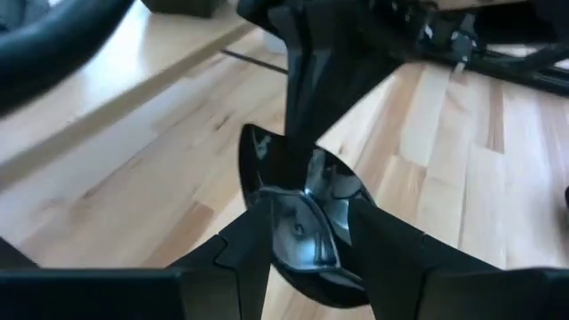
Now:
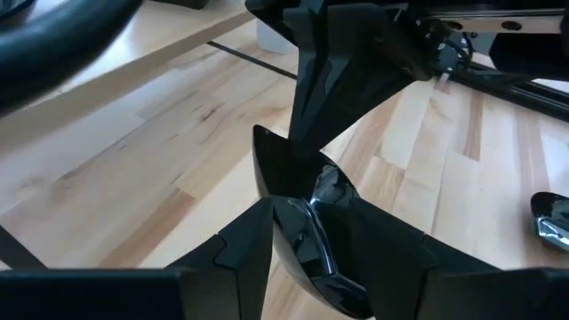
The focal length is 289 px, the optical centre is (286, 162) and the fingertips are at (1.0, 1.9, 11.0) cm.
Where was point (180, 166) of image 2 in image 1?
[196, 178]
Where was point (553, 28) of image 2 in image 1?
out of view
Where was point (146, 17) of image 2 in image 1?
[155, 31]
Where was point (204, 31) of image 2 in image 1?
[215, 41]
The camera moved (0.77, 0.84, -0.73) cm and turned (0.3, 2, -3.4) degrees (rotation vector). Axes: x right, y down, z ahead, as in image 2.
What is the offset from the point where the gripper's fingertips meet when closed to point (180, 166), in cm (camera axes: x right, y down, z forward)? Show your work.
Match in image 1: (196, 178)
Lens distortion: small
With the camera's turn undone = (196, 178) rotated by (-0.3, -2, 3.4) degrees = (184, 174)
Disparity in y = 174 - 166 = 8 px, too small to triangulate
Estimated depth ~ 31.5 cm
Right of the camera ~ -11.7 cm
Down from the camera ~ 0.4 cm
From the fingertips = (right, down, depth) - fingertips = (-11.7, 0.4, 31.5) - (1.0, 1.9, 11.0) = (-12.7, -1.5, 20.5) cm
Is that point where the fingertips would close? no
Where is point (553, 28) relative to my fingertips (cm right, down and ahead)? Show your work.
Match in image 1: out of view, so can't triangulate
Estimated depth ~ 9.1 cm
Right of the camera = (x - centre x) * depth / focal length = (553 - 286) * 9.1 / 289 = 8.4 cm
Down from the camera = (y - centre y) * depth / focal length = (28 - 162) * 9.1 / 289 = -4.2 cm
From the fingertips = (right, down, depth) - fingertips = (8.4, -4.2, 9.1) - (1.0, 1.9, 11.0) = (7.4, -6.1, -1.9) cm
Is that point where the fingertips would close? no
